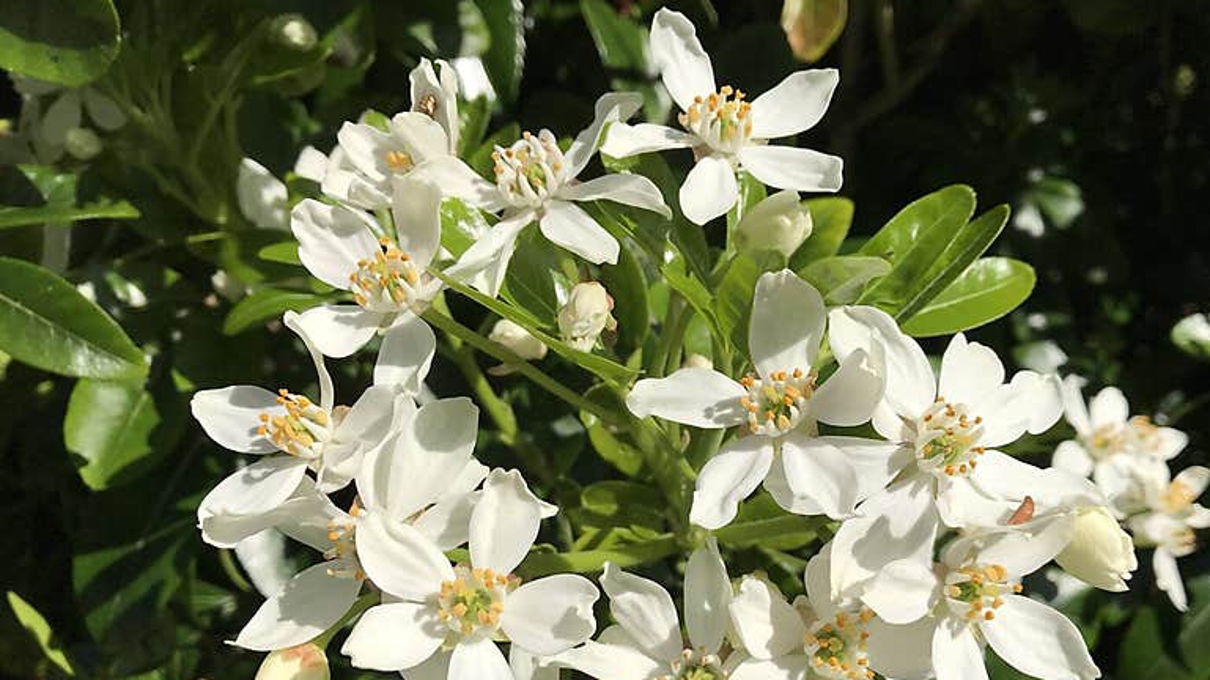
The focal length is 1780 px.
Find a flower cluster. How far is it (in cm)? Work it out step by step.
Pixel: (760, 427)
Endpoints: (202, 395), (1099, 671)
Span in pixels = √((1099 − 202)² + (671 − 395)²) = 939 px
Physical span ≈ 12.0 cm
Depth = focal length × physical span ÷ span in pixels = 1780 × 12.0 ÷ 939 = 22.7 cm
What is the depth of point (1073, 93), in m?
0.386
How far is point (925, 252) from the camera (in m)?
0.241
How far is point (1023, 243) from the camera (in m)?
0.370
